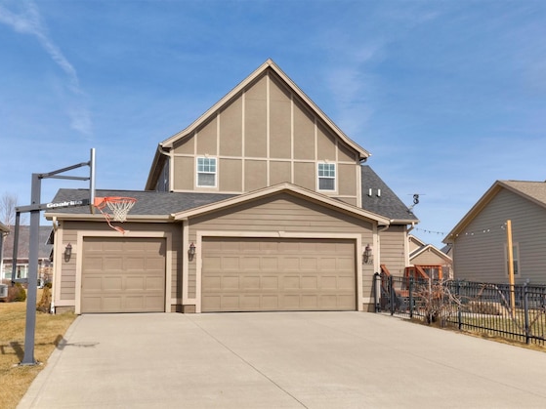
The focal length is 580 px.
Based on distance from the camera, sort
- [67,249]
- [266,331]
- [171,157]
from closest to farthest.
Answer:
[266,331] < [67,249] < [171,157]

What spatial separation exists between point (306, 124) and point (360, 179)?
3261 millimetres

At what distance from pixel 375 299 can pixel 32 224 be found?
12.6 m

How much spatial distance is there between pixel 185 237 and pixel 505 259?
51.3ft

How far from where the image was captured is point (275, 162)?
22.7 m

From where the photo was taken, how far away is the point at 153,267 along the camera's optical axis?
18.6m

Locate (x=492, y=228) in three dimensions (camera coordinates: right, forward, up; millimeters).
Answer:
(10388, 27493, -1153)

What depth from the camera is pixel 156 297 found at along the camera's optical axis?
18.6 meters

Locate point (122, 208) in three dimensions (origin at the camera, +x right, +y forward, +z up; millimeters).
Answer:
(-4580, 17699, -118)

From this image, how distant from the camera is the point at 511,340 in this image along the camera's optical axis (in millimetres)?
13380

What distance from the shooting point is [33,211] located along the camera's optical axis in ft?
32.1

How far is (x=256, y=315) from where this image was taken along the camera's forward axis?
17547 mm

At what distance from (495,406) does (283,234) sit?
12283 millimetres

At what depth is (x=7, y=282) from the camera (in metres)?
35.6

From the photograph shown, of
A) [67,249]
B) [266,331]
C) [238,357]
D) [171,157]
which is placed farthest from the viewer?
[171,157]

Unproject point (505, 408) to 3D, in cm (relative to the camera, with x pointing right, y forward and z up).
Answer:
(283, 708, -248)

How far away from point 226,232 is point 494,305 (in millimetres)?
8645

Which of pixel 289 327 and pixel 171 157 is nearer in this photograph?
pixel 289 327

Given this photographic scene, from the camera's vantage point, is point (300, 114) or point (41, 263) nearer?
point (300, 114)

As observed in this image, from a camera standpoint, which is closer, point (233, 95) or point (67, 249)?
point (67, 249)

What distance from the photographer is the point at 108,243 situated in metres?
18.3

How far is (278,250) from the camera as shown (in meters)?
19.1

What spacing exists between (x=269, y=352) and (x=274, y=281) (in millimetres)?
8115
